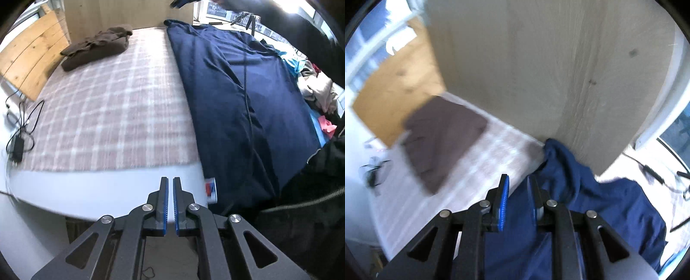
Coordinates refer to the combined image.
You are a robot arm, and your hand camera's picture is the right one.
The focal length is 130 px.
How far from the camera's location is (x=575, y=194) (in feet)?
0.641

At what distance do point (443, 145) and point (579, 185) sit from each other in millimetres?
289

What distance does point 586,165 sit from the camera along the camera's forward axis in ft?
0.740

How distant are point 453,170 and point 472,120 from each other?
123 millimetres

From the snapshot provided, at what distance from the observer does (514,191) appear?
0.709ft

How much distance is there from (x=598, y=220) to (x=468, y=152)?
271 mm

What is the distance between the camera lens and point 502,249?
0.158 meters

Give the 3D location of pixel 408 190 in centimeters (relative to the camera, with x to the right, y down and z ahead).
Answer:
(-29.3, 12.6, 24.9)

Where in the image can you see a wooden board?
(550, 70)

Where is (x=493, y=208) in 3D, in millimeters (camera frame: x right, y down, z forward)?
(-14, 38, 70)

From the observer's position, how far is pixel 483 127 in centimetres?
30.5

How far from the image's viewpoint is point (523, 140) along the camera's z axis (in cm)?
27.1

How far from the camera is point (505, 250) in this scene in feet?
0.511

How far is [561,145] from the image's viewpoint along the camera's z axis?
0.754 feet

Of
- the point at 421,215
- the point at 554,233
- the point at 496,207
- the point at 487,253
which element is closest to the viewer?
the point at 554,233

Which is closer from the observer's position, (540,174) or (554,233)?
(554,233)

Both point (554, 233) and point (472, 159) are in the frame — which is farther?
point (472, 159)

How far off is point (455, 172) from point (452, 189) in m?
0.038
